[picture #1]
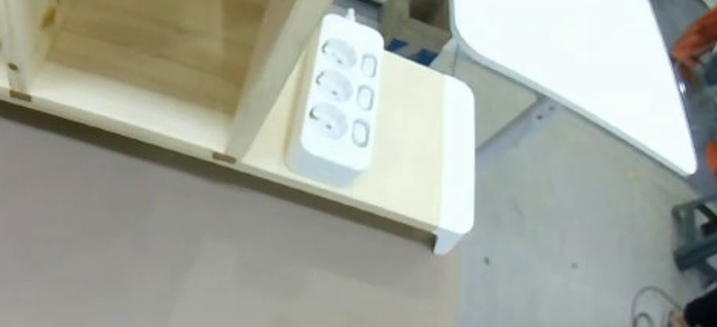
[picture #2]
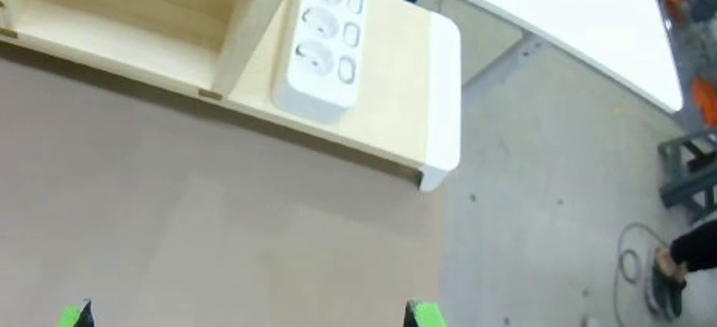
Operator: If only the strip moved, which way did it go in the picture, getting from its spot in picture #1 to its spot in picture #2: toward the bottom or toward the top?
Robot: toward the top
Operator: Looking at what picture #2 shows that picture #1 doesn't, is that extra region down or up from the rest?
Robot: down
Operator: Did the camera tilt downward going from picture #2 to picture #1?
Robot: no
